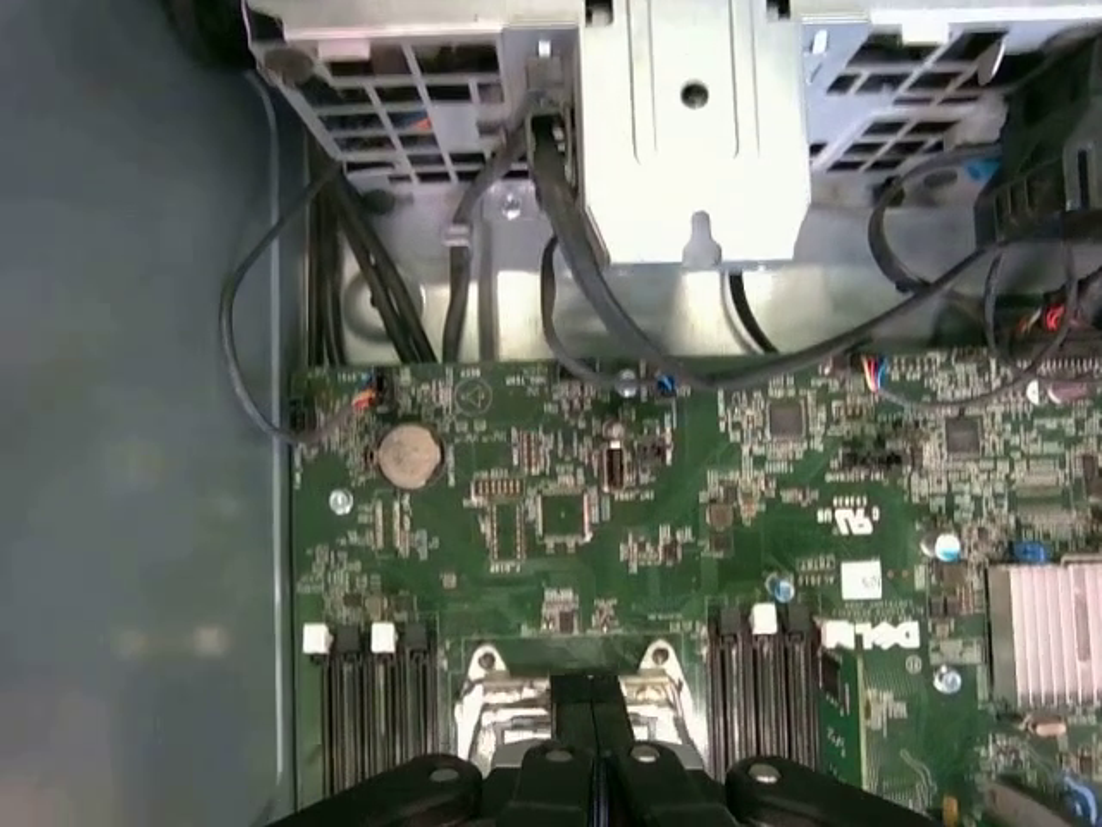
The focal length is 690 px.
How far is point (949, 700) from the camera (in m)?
0.219
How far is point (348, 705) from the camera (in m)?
0.217
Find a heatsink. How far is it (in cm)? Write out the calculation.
Location: (1046, 607)
Opposite edges: (1045, 567), (1045, 707)
Size in the image = 707 - 567 = 140 px
Real size ≈ 4.3 cm
Distance from the camera = focal length × real size / size in the image = 690 × 4.3 / 140 = 21.2 cm
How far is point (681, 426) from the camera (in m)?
0.224
